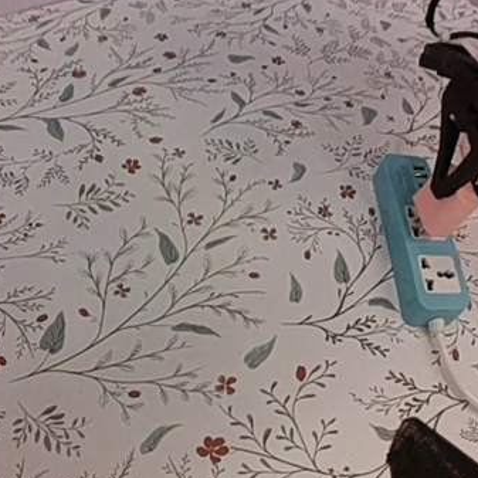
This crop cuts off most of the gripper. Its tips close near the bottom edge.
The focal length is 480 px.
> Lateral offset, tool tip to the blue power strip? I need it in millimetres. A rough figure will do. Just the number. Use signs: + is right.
190
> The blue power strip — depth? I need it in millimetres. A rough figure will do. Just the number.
341
